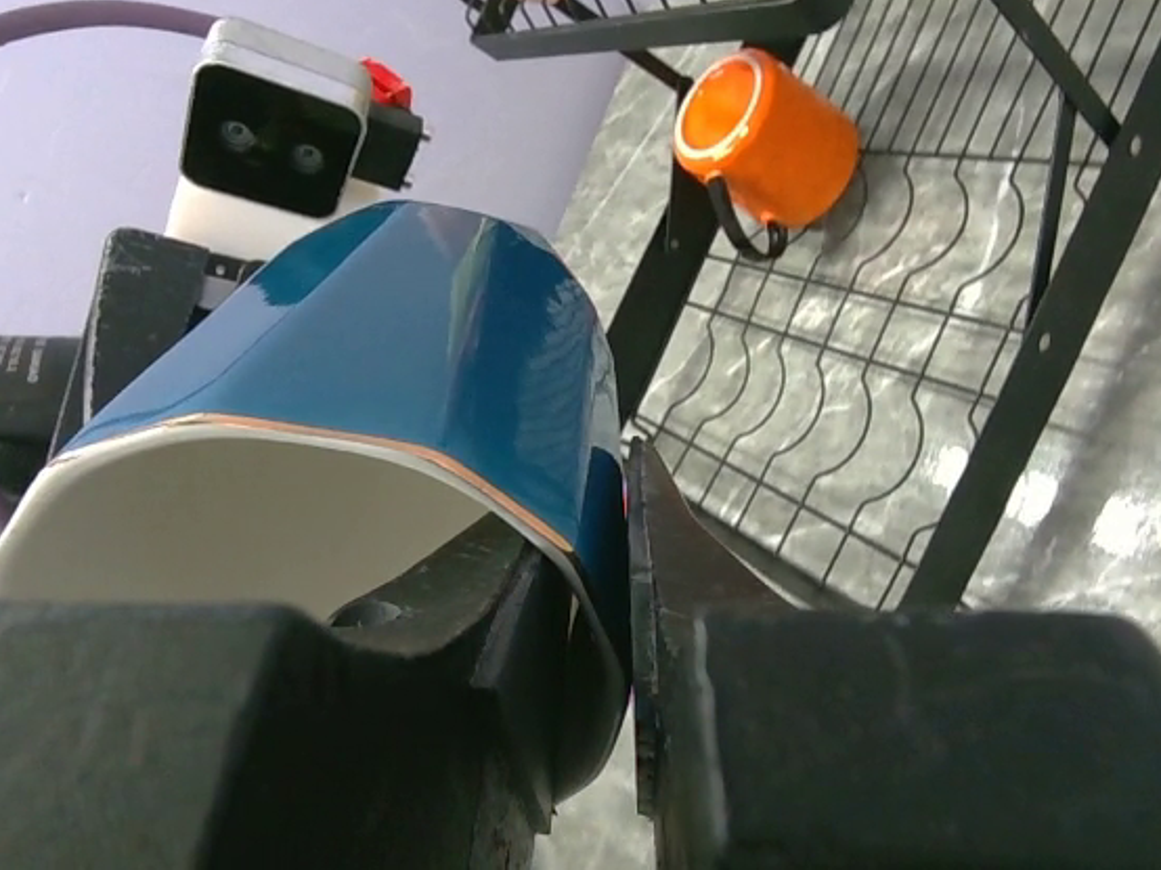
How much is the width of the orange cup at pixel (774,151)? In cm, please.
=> 11.6 cm wide.
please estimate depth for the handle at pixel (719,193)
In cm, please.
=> I'd say 50.0 cm.
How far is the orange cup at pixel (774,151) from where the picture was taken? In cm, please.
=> The camera is 49.0 cm from the orange cup at pixel (774,151).
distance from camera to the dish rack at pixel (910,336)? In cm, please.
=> It's about 47.6 cm away.
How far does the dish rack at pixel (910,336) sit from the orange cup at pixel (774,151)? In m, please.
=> My estimate is 0.135 m.
